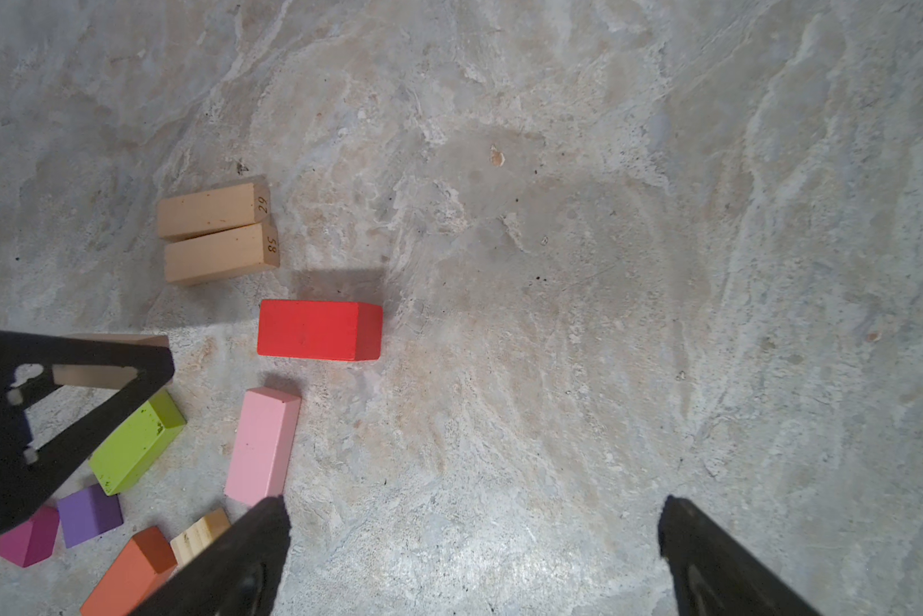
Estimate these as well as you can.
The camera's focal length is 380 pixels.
Q: Suppose the wrist-camera picture is spun 180 degrees. Of the tan bar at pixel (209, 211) or the pink block at pixel (255, 478), which ends up closer to the image's top?
A: the pink block
Q: Someone sharing the camera's viewpoint is told to glance toward the lime-green block at pixel (134, 444). With 12 o'clock straight ahead, should they glance nearer 9 o'clock or 3 o'clock?
A: 9 o'clock
